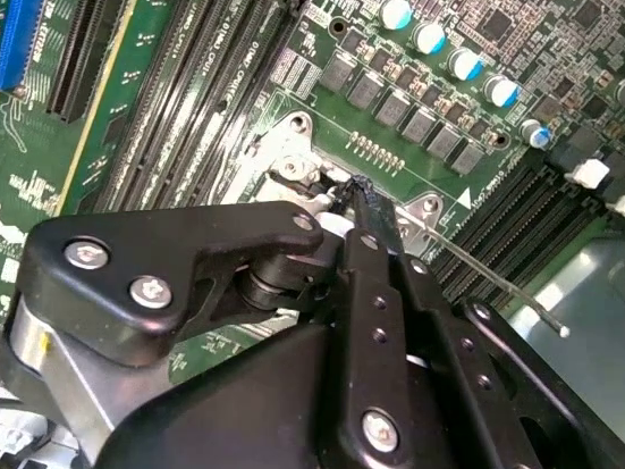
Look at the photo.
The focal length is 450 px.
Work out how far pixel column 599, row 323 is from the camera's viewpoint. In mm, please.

156 millimetres

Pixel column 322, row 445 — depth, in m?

0.064 metres

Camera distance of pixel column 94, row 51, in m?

0.139 metres

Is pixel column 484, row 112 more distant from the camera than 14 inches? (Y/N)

N

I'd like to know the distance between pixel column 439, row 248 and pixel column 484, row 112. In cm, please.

5.3 centimetres

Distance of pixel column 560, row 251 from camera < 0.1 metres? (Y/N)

N

